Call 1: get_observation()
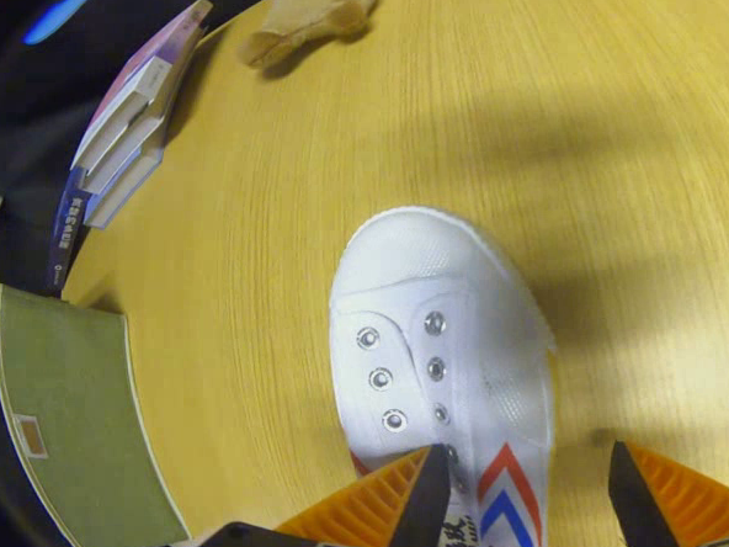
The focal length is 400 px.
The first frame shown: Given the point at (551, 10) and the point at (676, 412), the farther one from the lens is the point at (551, 10).
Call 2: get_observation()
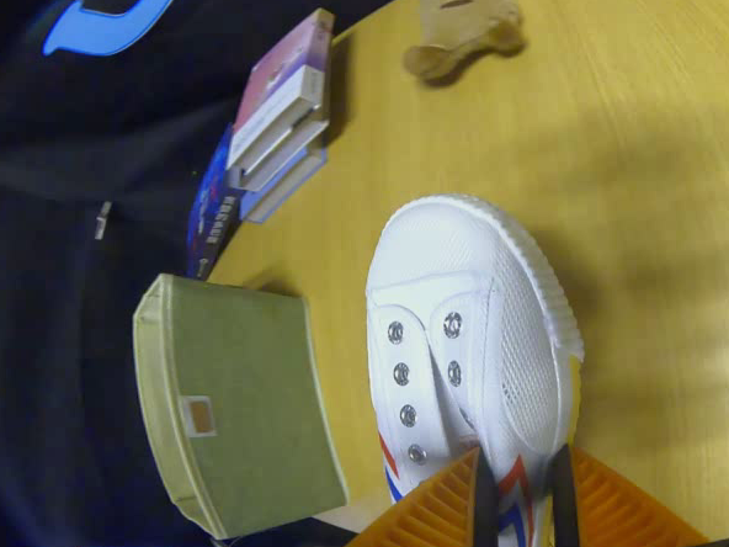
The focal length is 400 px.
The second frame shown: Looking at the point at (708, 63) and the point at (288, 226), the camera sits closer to the point at (708, 63).
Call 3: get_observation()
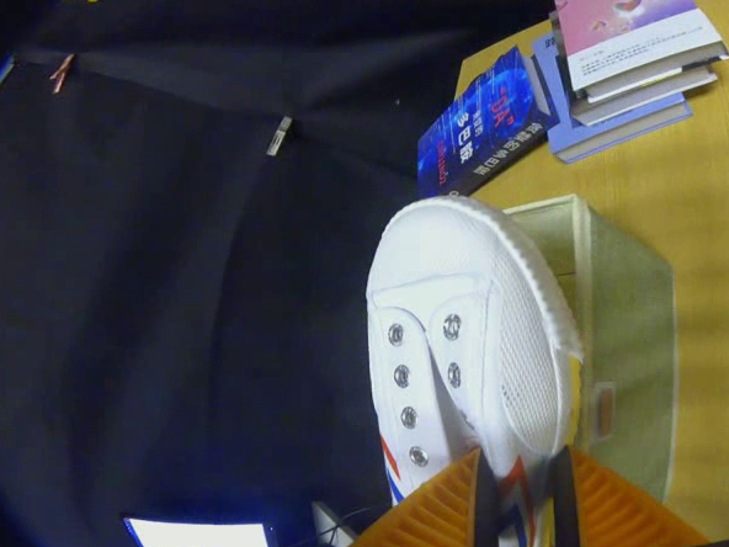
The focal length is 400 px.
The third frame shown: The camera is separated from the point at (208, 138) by 862 millimeters.
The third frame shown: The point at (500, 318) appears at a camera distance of 120 millimeters.
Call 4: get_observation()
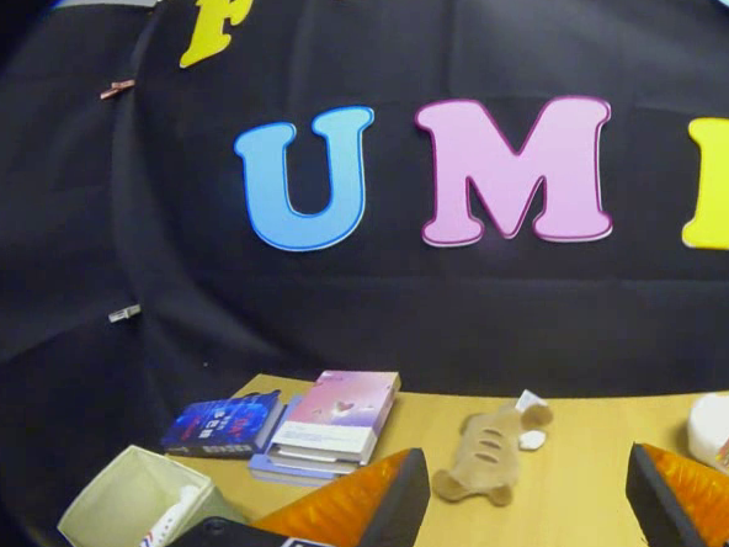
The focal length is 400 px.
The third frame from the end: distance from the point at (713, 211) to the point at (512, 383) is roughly 186 millimeters
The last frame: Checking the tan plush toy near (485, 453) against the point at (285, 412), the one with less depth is the tan plush toy near (485, 453).
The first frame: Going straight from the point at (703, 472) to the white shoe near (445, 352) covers 128 millimeters.
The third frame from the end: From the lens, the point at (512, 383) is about 116 millimeters away.
